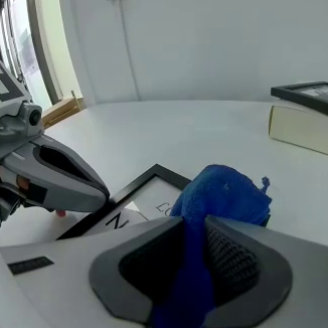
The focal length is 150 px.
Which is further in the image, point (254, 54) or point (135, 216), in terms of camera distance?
point (254, 54)

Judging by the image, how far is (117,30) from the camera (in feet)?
1.641

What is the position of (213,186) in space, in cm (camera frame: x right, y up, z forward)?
(3.9, -1.9, 11.8)

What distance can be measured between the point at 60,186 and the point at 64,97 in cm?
179.8

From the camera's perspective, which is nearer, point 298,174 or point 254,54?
point 298,174

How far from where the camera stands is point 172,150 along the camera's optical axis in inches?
10.16

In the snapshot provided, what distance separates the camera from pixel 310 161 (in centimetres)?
14.9

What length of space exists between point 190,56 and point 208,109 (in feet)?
0.816

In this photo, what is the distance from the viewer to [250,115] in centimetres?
29.9

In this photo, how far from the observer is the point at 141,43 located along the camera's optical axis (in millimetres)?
500

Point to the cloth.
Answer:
[219, 190]

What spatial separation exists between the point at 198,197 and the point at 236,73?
0.508 m

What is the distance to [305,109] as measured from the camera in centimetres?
14.8

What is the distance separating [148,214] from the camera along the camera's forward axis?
15.7 cm

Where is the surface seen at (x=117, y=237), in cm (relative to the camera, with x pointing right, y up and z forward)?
(-2.6, -4.0, 8.0)

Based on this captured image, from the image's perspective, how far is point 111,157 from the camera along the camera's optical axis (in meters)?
0.288

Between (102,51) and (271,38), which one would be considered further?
(102,51)

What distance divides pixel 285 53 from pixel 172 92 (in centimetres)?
44.7
